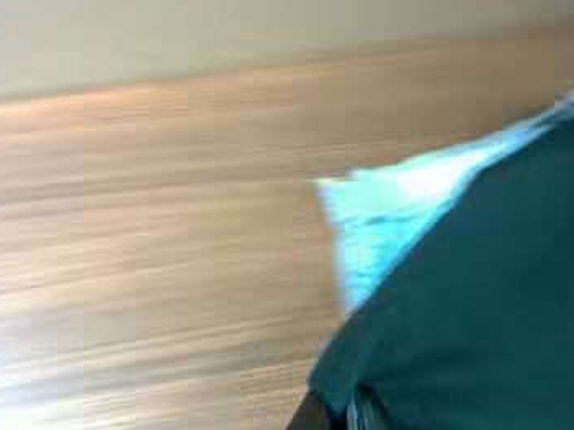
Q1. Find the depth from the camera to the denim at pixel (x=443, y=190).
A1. 32.4 cm.

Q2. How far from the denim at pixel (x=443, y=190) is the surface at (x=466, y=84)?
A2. 11.8 cm.

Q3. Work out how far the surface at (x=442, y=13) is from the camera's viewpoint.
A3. 39.5 cm.

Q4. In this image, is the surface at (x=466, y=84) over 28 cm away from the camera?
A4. Yes.

